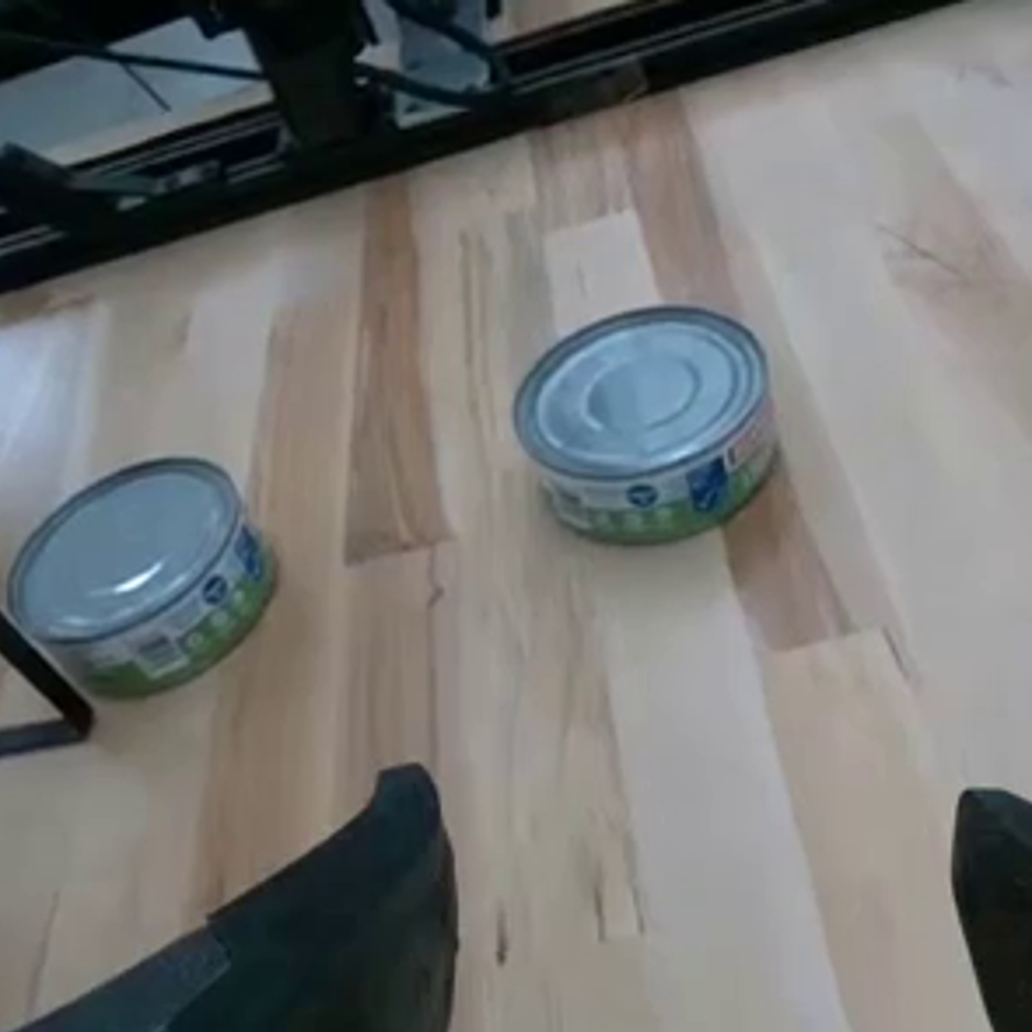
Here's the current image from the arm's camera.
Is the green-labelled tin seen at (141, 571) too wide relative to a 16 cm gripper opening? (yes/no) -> no
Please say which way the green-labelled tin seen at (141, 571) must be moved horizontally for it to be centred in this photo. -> right
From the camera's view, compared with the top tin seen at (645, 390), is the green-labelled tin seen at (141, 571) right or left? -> left
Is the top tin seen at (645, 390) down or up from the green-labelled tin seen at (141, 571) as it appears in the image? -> up
